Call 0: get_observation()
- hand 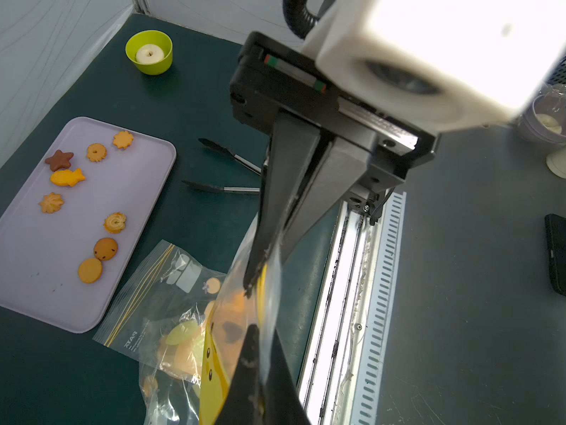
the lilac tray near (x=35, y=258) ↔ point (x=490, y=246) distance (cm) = 90.3
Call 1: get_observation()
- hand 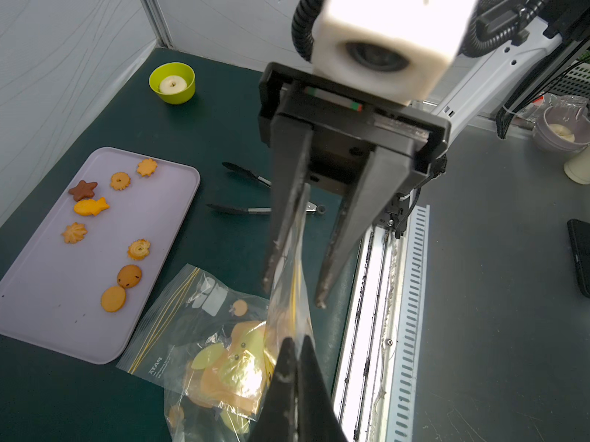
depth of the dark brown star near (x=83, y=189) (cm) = 52.6
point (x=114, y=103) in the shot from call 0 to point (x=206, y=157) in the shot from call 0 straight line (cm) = 27.3
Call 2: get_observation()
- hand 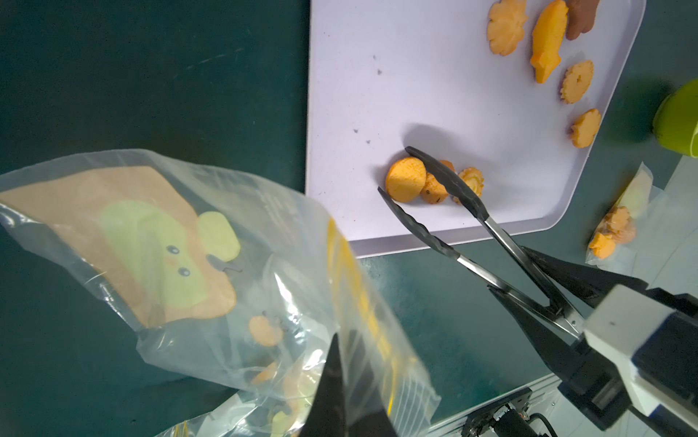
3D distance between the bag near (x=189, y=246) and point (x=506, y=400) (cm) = 68.2
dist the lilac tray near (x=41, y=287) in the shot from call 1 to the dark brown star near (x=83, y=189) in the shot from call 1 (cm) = 18.9
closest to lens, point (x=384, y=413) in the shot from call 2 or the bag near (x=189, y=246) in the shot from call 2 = point (x=384, y=413) in the shot from call 2
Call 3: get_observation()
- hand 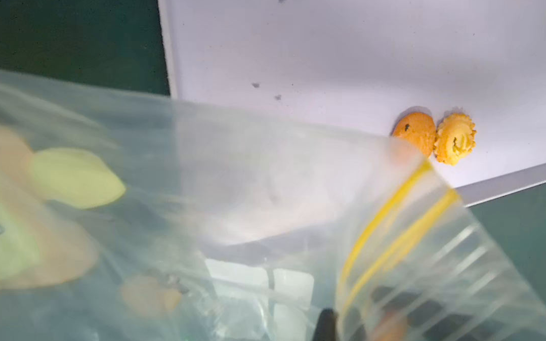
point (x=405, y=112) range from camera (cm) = 22.8
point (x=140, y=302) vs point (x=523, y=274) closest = point (x=140, y=302)
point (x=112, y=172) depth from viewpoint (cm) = 18.8
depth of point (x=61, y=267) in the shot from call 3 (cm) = 20.1
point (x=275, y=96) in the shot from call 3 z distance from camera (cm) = 19.8
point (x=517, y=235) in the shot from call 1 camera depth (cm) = 53.3
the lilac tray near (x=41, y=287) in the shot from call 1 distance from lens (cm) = 46.4
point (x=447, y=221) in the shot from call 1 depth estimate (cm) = 54.2
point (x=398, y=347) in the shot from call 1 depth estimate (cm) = 44.5
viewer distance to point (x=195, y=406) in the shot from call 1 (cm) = 40.0
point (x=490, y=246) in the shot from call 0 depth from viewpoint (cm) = 54.1
